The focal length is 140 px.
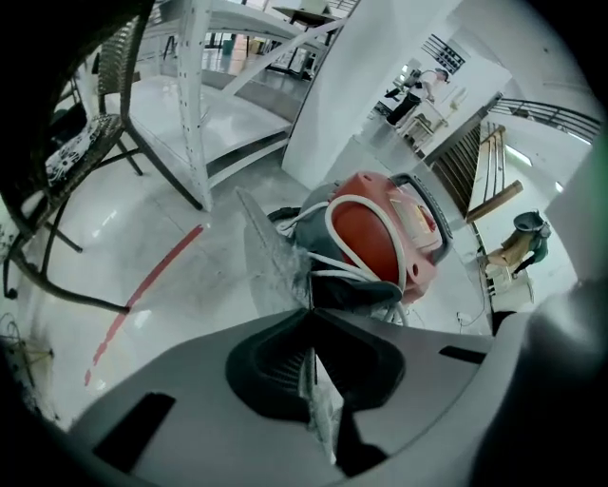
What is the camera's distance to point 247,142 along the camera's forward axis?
454 millimetres

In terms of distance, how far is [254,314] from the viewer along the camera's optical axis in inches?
15.39

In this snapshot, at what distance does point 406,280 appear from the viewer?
4.65 inches

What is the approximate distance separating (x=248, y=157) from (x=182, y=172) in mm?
248

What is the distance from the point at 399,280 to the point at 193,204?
568mm

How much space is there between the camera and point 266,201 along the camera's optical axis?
0.58 meters

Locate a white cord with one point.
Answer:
(329, 213)

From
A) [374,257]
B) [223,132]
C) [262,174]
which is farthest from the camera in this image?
[262,174]

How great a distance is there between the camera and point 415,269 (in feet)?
0.42

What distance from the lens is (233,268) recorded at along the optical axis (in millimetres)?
418

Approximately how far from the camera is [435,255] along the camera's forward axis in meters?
0.15

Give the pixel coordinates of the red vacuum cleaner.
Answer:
(381, 238)

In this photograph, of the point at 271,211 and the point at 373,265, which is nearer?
the point at 373,265

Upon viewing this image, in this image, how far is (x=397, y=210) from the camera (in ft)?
0.51

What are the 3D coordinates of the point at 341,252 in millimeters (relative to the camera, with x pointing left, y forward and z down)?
(-38, 146, 10)

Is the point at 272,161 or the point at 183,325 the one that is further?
the point at 272,161

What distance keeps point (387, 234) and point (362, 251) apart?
0.03 meters

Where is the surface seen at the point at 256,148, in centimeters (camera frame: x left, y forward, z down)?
(21.2, 54.2, -40.7)

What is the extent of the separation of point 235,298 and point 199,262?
15.6 centimetres
